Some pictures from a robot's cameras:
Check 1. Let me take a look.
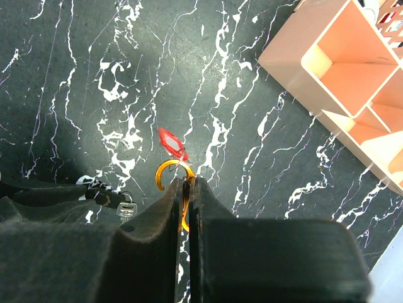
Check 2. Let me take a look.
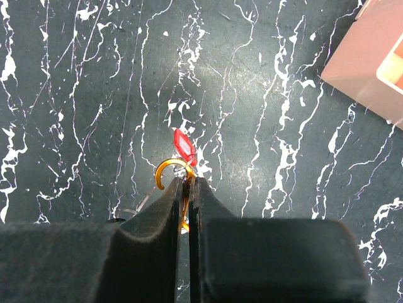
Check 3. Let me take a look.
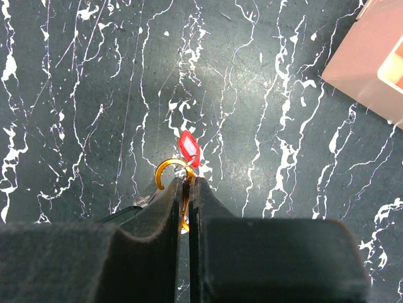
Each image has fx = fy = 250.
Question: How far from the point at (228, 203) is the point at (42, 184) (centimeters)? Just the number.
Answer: 22.7

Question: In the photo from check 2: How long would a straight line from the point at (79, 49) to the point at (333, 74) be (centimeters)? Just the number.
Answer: 26.3

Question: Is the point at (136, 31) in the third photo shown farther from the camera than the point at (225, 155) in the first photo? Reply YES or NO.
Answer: NO

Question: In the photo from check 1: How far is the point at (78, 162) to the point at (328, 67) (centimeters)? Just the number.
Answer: 31.8

